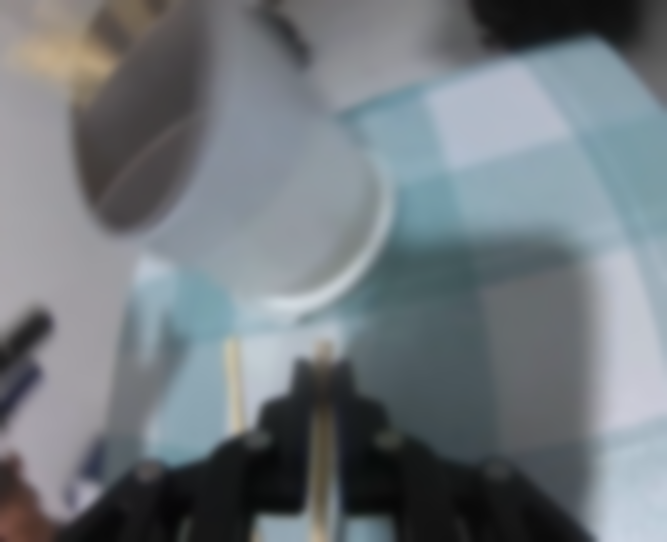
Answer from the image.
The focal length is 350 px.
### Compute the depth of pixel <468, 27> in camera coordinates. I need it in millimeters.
834 millimeters

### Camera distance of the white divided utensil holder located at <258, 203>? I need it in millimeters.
130 millimeters

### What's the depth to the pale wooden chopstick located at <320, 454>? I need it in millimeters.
112 millimeters

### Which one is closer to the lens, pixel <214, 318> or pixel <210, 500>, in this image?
Pixel <210, 500>

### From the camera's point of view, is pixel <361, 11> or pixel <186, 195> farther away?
Pixel <361, 11>

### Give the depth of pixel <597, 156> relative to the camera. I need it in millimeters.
127 millimeters

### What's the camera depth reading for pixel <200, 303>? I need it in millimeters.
232 millimeters

